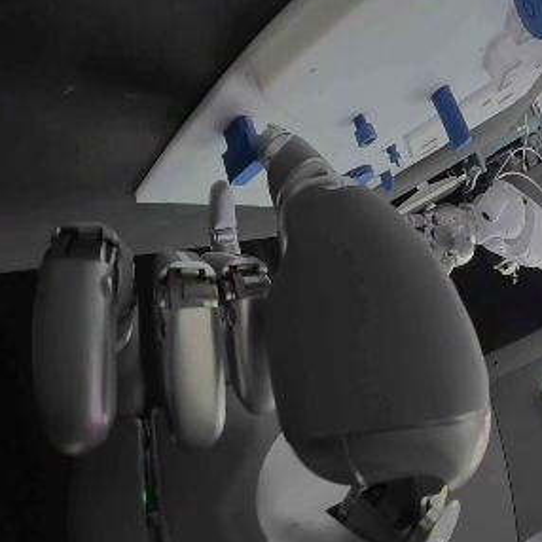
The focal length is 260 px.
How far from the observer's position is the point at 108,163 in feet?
0.40

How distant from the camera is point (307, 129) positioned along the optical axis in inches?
6.36

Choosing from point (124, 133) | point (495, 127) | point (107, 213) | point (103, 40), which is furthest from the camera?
point (495, 127)

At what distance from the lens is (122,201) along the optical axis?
0.16 m

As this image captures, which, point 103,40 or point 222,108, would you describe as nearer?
point 103,40

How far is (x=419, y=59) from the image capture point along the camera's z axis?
0.330ft

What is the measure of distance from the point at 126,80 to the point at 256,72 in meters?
0.06

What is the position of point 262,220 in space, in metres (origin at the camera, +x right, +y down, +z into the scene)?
(-0.012, -0.057, 0.357)

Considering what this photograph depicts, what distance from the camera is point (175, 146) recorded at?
5.01 inches

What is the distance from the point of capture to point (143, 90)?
3.57 inches

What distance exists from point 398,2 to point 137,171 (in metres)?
0.15

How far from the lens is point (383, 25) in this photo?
74 mm

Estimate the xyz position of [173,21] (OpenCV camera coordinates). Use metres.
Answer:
(-0.036, -0.070, 0.069)

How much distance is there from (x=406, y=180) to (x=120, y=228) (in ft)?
1.90

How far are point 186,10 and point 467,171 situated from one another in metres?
1.84

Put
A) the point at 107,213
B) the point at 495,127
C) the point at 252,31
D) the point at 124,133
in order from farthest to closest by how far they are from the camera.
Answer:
the point at 495,127, the point at 107,213, the point at 124,133, the point at 252,31

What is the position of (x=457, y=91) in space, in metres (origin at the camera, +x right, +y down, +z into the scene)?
(0.176, -0.129, 0.173)

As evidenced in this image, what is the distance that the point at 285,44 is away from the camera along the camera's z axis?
8.2cm

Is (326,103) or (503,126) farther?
(503,126)

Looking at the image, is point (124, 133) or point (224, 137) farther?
point (224, 137)

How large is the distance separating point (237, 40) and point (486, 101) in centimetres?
29.2

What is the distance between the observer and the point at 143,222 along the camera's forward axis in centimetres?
20.5

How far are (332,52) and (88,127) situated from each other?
0.11 metres
